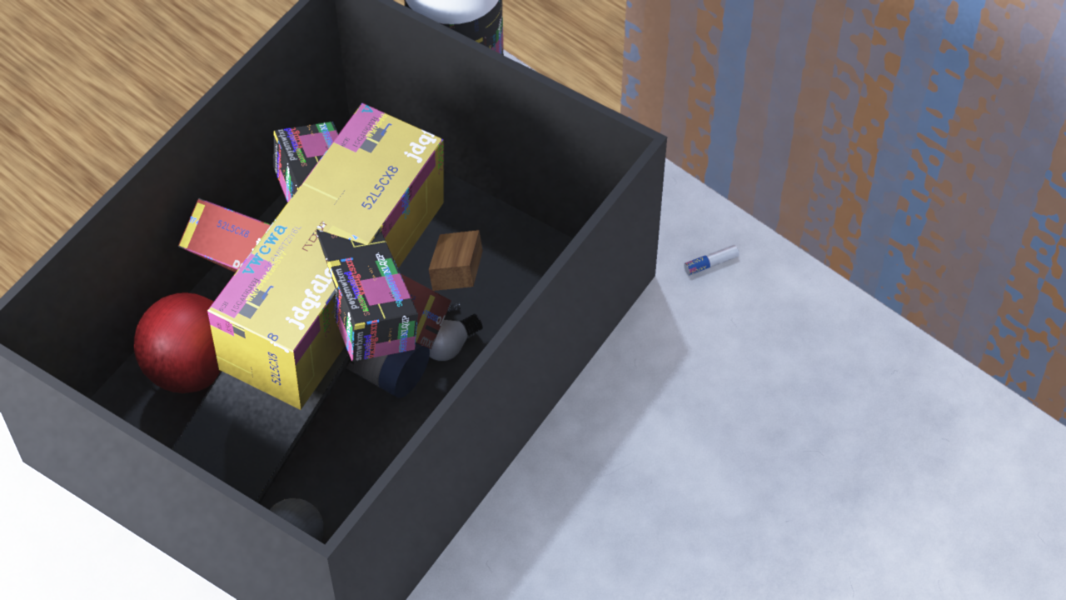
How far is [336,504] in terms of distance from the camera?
4.506 ft

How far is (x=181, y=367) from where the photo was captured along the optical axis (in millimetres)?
1352

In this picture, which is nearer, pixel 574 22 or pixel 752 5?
pixel 752 5

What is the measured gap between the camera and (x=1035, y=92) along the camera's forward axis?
1579 mm

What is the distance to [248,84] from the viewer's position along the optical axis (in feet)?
4.63

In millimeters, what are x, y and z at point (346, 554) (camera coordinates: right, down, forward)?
(-117, 159, 1188)

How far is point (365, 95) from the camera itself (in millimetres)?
1537

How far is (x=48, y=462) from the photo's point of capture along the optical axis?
1360 mm

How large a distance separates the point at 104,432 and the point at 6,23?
1663 mm

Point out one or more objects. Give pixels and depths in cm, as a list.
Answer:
- bulb (454, 337): 142.4 cm
- block (455, 260): 135.5 cm

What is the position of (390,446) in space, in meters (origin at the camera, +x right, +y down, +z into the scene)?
(-0.105, 0.108, 1.401)

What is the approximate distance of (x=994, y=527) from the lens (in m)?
1.36

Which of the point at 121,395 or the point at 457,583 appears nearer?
the point at 457,583

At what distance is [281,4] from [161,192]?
1.45 m

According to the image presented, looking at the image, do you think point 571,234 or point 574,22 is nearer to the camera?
point 571,234

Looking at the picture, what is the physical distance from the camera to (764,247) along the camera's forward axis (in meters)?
1.51

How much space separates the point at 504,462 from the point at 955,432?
0.34 meters

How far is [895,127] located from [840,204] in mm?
152
